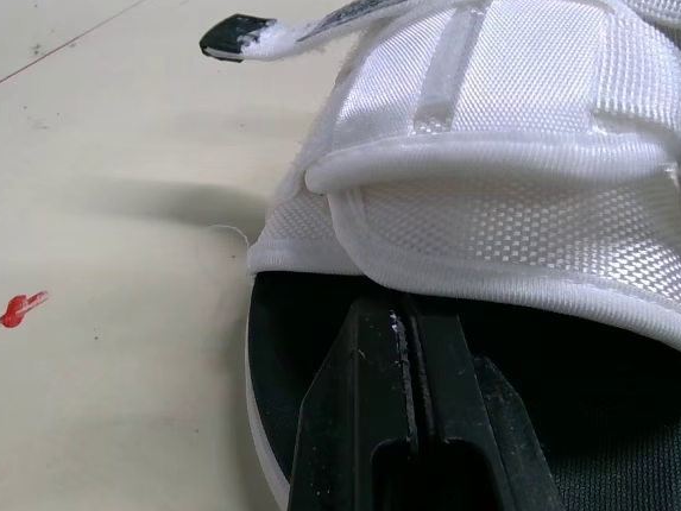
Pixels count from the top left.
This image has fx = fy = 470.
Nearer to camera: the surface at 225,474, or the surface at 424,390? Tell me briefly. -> It looks like the surface at 424,390 is nearer.
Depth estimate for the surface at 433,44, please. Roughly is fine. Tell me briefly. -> About 4 inches from the camera.
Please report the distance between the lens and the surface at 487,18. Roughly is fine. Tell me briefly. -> I'd say 4 inches.
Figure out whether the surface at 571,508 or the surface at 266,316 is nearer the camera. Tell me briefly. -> The surface at 571,508 sits closer.
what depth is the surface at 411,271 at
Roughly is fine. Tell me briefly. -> The surface at 411,271 sits about 3 inches away.
